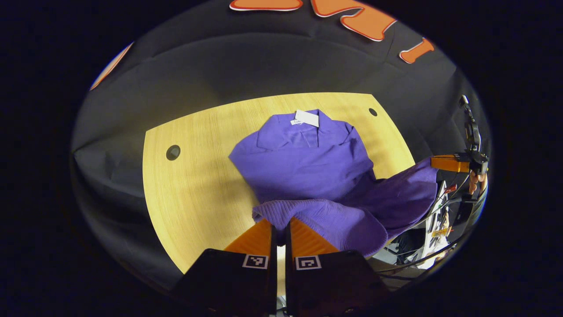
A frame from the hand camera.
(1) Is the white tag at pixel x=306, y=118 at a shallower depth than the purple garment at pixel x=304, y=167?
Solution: No.
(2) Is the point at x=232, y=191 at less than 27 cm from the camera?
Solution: No.
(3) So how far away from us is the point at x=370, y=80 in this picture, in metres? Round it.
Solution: 0.47 m or so.
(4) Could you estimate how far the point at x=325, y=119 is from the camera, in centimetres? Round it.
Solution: 48 cm, roughly.
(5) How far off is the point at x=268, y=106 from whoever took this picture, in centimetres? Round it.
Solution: 48 cm or so.
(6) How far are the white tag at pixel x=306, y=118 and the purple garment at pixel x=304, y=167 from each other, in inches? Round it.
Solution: 8 in or so.
